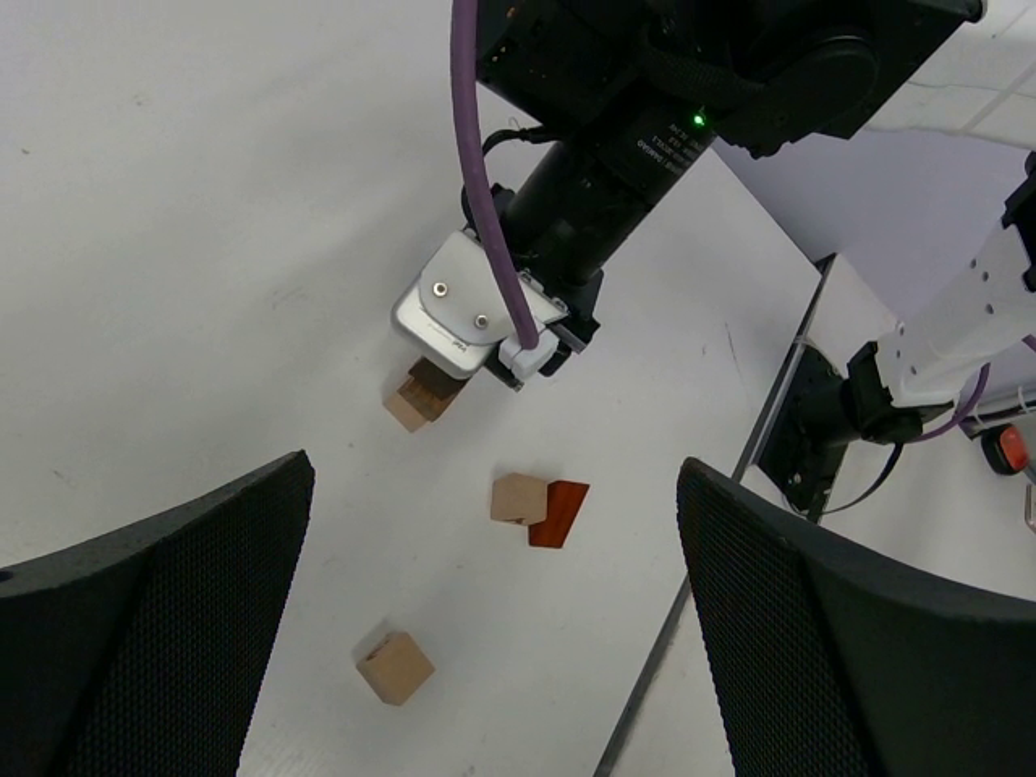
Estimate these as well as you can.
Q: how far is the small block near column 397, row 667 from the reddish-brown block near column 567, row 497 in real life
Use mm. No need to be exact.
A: roughly 166 mm
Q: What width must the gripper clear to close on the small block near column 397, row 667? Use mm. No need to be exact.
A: Close to 34 mm.
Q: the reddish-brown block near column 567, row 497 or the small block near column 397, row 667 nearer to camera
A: the small block
